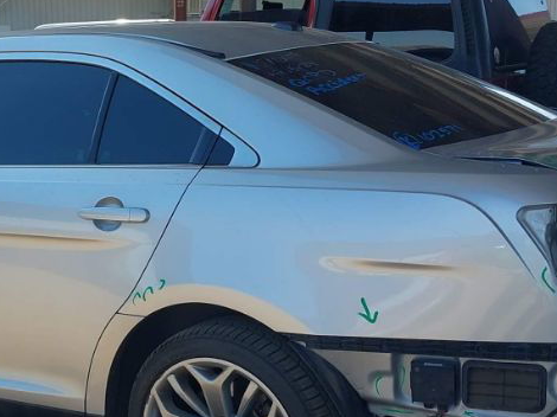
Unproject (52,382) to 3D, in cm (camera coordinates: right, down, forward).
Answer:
(-81, 63, 344)

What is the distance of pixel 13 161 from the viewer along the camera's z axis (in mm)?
3572

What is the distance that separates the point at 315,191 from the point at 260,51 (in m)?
0.85

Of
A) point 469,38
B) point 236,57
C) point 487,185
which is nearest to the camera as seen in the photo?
point 487,185

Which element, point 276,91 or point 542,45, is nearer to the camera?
point 276,91

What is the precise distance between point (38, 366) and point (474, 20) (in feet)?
13.5

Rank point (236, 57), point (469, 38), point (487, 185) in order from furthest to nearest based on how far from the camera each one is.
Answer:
point (469, 38) → point (236, 57) → point (487, 185)

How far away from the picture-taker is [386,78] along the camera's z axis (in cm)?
379

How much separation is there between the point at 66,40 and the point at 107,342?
3.87 ft

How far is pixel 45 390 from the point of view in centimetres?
345

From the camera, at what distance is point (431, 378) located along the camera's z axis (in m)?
2.86

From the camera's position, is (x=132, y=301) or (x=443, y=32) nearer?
(x=132, y=301)

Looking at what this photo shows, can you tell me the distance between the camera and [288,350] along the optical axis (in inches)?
119

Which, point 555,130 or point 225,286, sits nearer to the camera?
point 225,286

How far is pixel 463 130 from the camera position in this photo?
3.58 meters

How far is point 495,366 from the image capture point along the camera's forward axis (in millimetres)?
2813

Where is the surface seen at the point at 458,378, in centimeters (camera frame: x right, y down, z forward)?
(51, 49, 284)

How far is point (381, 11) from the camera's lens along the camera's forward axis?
6.96 metres

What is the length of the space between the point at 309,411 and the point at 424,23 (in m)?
4.27

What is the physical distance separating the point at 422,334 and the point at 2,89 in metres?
1.90

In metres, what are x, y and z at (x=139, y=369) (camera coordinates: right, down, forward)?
(-0.49, 0.57, 3.38)

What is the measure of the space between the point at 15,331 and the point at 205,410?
0.80 metres

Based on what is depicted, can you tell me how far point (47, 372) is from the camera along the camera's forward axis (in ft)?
11.3
